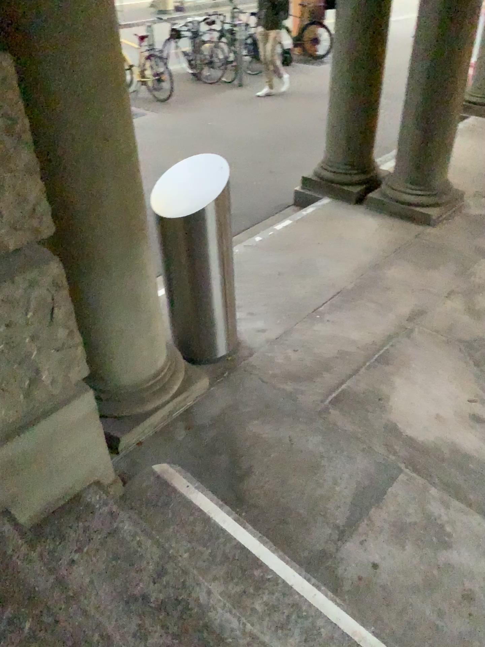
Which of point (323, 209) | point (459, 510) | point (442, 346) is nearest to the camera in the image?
point (459, 510)

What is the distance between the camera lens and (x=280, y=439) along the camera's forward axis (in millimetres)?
2514

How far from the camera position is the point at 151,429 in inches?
99.8

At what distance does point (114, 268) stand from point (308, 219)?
253 centimetres

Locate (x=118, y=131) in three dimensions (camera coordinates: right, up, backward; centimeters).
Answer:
(-44, 66, -190)

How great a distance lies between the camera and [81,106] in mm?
1748

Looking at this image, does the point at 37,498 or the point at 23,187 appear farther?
the point at 37,498

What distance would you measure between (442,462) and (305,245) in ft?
6.80

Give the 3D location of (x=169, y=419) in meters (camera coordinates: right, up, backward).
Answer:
(-0.35, -0.50, -2.61)

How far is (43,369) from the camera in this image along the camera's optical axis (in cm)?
159

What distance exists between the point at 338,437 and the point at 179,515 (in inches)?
34.3

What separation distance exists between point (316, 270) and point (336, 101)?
161 cm

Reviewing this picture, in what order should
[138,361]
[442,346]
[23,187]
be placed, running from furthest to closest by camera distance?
[442,346] → [138,361] → [23,187]

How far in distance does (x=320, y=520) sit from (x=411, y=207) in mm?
2910

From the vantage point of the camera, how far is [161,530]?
1.90 m

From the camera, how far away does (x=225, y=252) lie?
8.71 ft

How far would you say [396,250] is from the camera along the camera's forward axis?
3932 millimetres

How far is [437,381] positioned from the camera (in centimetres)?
280

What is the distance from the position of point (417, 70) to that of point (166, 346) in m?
2.79

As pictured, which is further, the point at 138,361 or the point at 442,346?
the point at 442,346

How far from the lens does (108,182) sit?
6.38 feet

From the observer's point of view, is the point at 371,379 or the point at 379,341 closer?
the point at 371,379

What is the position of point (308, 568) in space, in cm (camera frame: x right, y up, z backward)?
(25, -94, -199)
